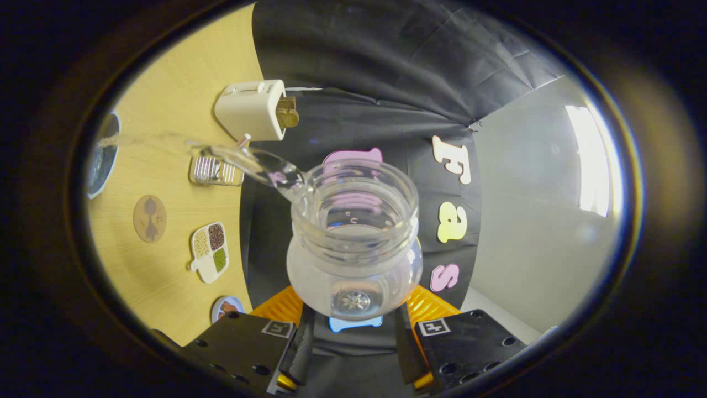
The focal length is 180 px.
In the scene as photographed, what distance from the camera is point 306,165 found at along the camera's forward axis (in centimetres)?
73.9

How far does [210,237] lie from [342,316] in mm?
399

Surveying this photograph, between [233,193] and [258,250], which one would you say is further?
[258,250]

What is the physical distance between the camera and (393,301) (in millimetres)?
89

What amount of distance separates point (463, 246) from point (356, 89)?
118.6cm

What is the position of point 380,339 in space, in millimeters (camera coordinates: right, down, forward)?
(127, 822, 708)

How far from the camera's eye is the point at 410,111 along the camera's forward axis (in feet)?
2.955

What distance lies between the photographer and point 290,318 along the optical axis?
0.253 feet

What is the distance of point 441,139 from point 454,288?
105.3 centimetres

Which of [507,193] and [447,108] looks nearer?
[447,108]

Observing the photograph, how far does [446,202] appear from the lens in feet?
2.969

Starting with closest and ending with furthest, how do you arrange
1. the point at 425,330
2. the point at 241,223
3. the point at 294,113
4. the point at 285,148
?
the point at 425,330 → the point at 294,113 → the point at 241,223 → the point at 285,148

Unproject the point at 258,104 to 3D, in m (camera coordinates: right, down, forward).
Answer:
(-0.212, -0.251, 0.288)

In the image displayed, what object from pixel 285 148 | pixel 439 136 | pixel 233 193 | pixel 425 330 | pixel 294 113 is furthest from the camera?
pixel 439 136

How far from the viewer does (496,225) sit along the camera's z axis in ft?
3.777

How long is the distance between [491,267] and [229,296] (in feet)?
5.778

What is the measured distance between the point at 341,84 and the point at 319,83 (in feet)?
0.373

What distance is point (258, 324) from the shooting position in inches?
2.40

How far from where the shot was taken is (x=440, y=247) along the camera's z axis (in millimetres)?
870

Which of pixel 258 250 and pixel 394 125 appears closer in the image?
pixel 258 250

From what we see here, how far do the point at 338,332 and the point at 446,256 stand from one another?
0.724 meters

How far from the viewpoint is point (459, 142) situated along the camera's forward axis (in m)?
1.007

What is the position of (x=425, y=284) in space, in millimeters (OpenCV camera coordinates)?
(364, 475, 827)
